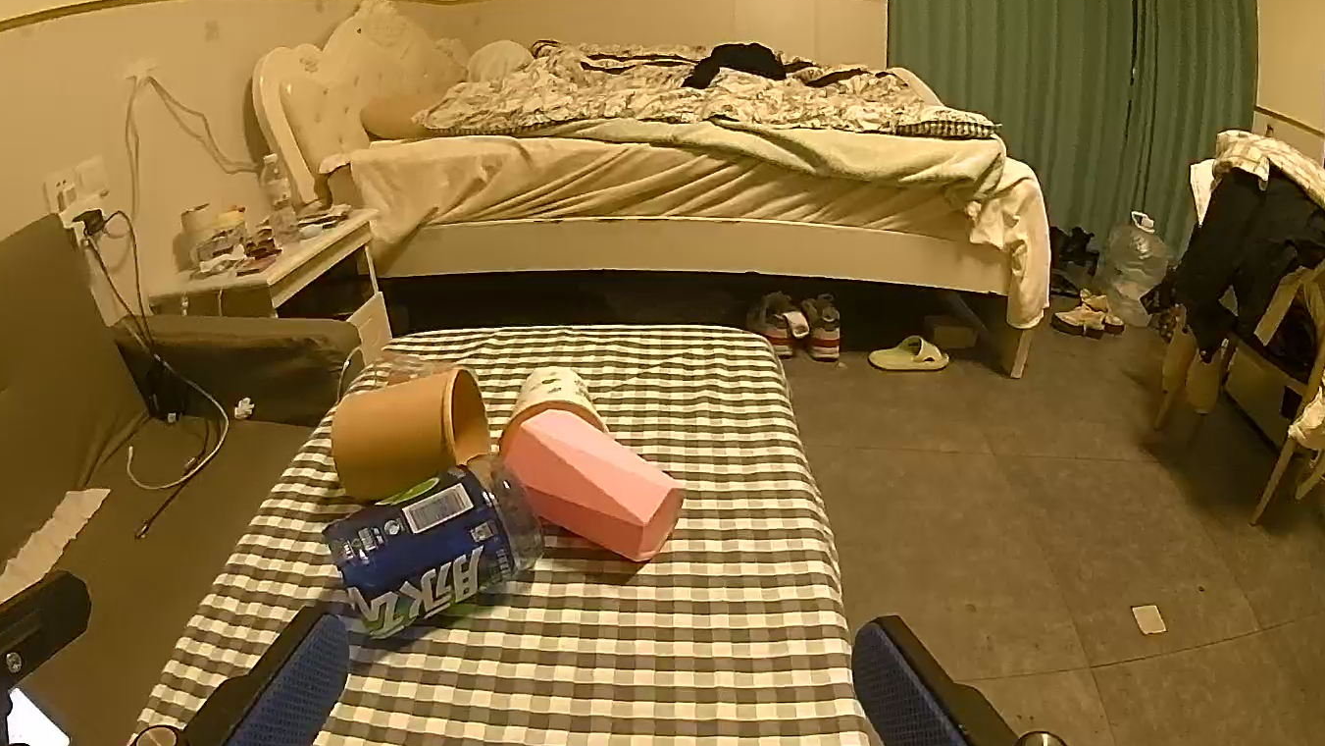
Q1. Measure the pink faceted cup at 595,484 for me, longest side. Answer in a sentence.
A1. It's 4.2 inches long.

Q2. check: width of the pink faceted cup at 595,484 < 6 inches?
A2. Yes.

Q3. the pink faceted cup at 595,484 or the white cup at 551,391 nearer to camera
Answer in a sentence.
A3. The closer one is the pink faceted cup.

